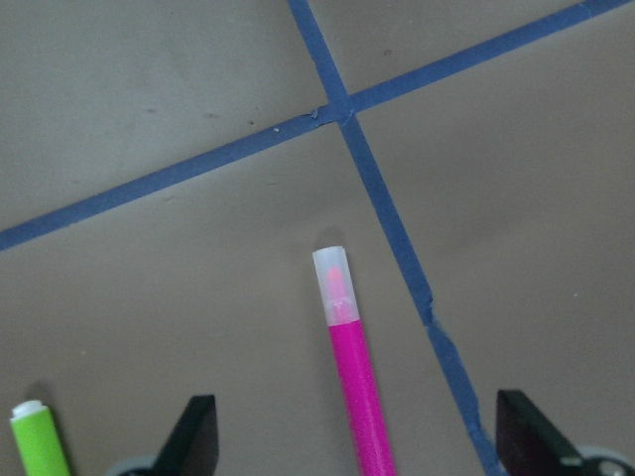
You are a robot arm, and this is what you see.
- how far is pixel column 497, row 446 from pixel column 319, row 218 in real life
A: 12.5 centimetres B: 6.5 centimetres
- A
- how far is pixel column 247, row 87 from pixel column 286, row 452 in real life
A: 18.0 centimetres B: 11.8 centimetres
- A
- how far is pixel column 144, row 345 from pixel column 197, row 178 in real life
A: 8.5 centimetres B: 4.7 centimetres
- A
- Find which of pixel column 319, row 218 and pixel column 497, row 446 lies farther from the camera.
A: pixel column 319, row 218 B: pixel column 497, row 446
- A
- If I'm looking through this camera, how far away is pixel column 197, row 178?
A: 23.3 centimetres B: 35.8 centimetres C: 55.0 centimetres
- A
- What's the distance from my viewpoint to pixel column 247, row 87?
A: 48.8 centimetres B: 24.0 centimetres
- B
